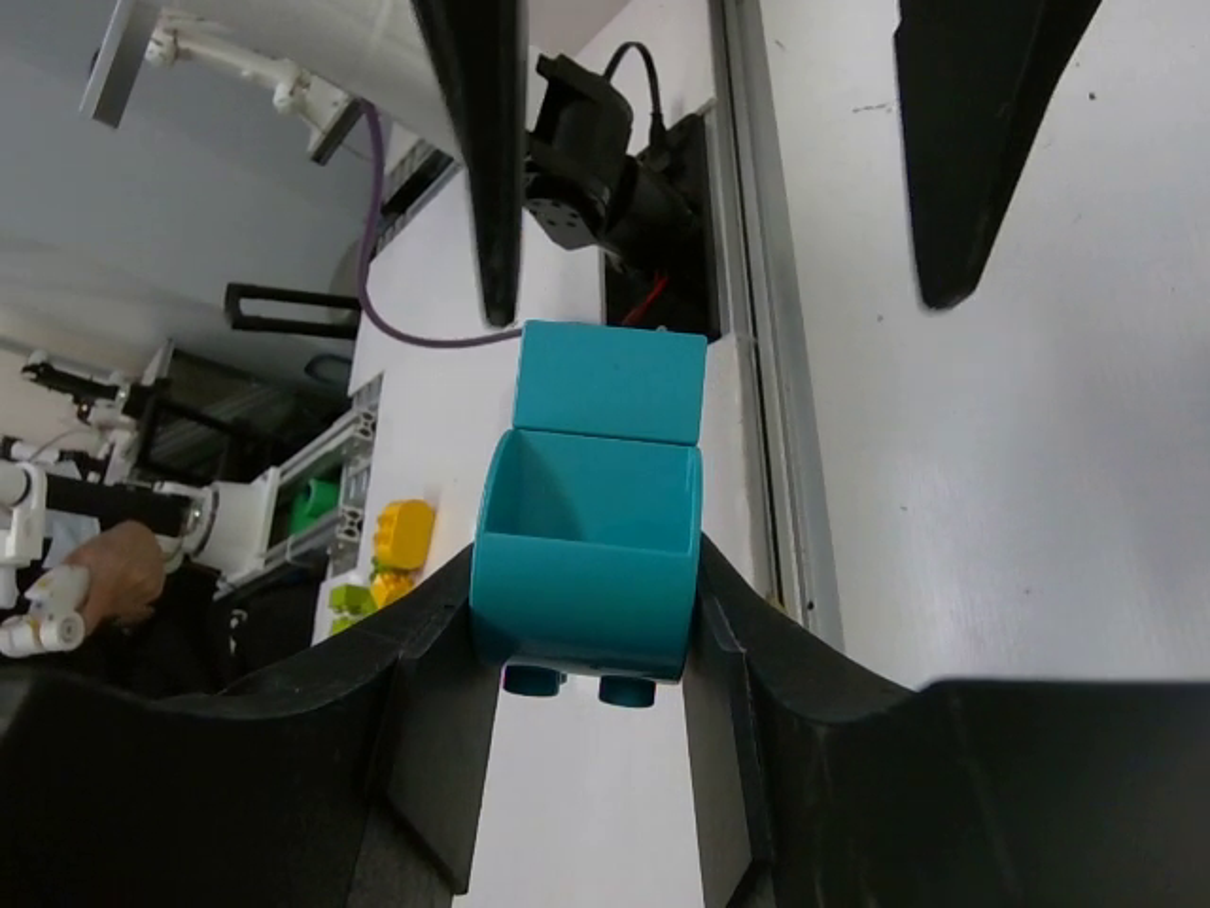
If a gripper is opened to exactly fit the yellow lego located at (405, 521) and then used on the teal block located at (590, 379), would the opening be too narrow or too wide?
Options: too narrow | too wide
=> too wide
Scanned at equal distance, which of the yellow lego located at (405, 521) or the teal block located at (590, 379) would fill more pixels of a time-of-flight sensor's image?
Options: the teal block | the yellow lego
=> the yellow lego
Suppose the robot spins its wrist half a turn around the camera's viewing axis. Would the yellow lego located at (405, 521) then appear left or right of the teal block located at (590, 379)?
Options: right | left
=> right
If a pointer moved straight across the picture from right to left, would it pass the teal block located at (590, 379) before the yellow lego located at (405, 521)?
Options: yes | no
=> yes
